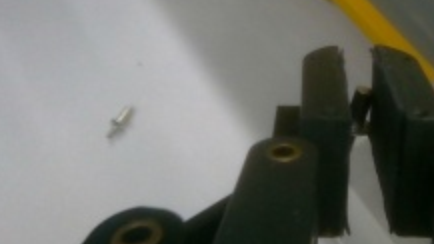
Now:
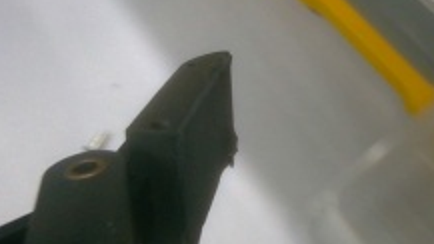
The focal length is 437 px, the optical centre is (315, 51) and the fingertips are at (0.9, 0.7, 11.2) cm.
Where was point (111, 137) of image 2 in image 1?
[135, 110]
